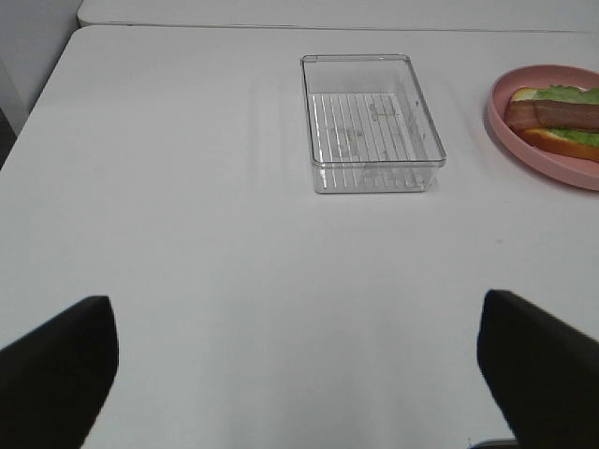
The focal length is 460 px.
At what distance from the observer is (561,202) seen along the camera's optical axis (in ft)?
1.604

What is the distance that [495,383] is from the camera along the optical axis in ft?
0.374

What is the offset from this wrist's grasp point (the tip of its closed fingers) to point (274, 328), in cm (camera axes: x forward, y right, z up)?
(26.3, -1.9, -7.2)

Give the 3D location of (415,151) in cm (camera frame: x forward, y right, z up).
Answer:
(53.2, 13.5, 6.0)

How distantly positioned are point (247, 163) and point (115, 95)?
0.204m

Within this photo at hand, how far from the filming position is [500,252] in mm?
445

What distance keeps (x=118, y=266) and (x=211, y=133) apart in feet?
0.637

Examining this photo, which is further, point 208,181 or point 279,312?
point 208,181

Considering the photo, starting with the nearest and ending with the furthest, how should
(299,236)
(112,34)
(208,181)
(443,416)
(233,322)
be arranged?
(443,416)
(233,322)
(299,236)
(208,181)
(112,34)

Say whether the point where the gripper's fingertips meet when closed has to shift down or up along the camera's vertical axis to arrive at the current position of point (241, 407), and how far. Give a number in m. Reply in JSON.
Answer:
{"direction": "down", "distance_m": 0.119}

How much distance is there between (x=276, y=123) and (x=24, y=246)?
292 millimetres

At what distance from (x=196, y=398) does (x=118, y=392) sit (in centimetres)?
5.8

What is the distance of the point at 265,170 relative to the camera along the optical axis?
50.4cm

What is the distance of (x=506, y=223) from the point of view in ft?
1.538

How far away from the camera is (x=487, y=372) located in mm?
118

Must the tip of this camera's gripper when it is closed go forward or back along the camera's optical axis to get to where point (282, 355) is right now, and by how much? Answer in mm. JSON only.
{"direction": "forward", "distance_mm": 248}

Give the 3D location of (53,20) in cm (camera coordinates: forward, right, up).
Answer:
(63.2, -33.0, 24.9)

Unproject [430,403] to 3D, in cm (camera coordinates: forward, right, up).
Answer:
(35.0, 10.0, -15.1)

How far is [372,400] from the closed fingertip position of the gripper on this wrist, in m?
0.263

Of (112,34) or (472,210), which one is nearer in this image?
(472,210)

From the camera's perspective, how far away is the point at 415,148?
1.752ft

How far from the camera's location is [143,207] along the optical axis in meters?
0.463

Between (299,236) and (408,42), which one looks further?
(408,42)

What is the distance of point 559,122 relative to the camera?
52.3 centimetres

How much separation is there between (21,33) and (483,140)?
0.564 m

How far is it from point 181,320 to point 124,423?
0.084m

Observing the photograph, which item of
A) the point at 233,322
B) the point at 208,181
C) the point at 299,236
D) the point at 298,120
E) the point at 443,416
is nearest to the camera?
the point at 443,416
